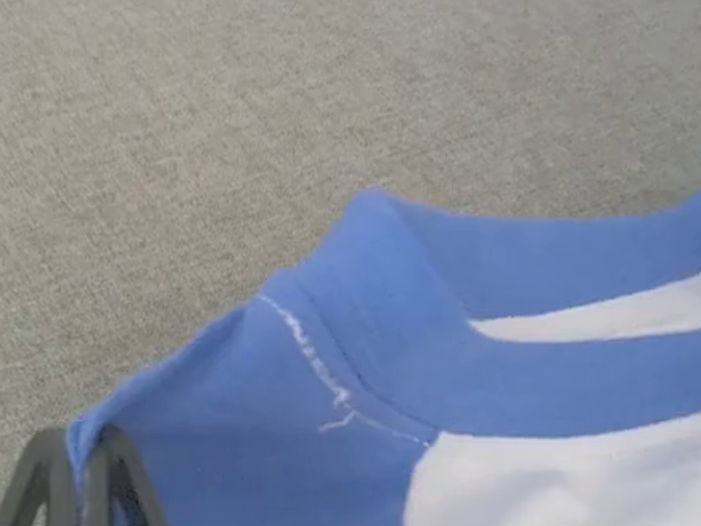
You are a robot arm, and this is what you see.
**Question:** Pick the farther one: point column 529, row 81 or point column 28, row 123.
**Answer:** Point column 529, row 81

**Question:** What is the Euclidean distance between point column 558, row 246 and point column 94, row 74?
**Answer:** About 13.3 centimeters

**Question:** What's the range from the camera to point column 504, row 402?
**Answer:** About 18.7 centimeters

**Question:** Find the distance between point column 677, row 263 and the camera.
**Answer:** About 22.8 centimeters

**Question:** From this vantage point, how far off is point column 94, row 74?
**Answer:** About 22.8 centimeters

